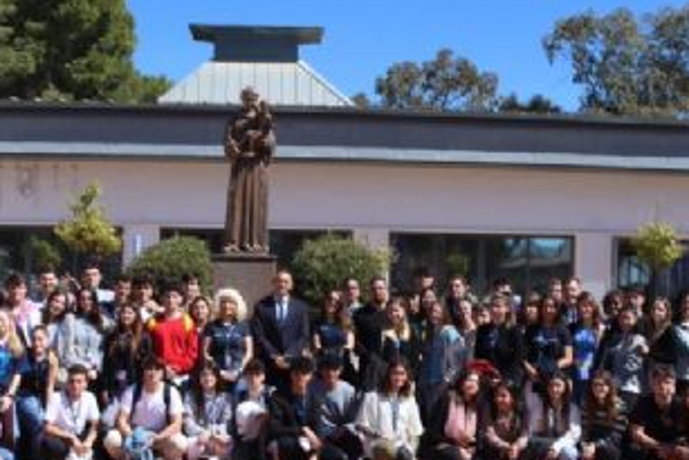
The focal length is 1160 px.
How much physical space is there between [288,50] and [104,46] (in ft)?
40.3

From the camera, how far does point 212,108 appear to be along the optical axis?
78.4 ft

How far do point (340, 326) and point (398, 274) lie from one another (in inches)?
529

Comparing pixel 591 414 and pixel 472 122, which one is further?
pixel 472 122

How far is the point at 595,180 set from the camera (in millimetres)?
25264

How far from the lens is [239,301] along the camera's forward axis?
453 inches

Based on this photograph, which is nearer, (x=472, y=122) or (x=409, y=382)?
(x=409, y=382)

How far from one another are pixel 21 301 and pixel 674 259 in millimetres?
16300

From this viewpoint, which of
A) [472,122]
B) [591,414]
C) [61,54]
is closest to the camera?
[591,414]

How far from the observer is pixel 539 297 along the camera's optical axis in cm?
1163

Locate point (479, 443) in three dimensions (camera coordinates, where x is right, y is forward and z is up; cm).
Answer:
(122, 1038, -192)

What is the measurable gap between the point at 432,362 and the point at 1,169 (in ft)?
52.7

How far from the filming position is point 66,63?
42.3 m

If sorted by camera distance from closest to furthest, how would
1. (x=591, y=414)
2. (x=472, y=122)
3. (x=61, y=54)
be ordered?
(x=591, y=414), (x=472, y=122), (x=61, y=54)

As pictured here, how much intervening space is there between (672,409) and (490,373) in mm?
1634

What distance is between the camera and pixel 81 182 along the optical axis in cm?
2465

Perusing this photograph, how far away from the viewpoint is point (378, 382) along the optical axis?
10.6 meters

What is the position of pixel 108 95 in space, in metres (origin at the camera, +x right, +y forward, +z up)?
(-8.55, 42.82, 4.85)

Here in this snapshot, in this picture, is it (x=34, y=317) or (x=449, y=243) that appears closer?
(x=34, y=317)

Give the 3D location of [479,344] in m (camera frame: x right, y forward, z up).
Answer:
(1.32, 11.39, -1.13)

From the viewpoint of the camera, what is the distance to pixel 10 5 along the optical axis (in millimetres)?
39240

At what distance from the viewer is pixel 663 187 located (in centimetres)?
2532

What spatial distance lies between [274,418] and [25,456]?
7.66ft
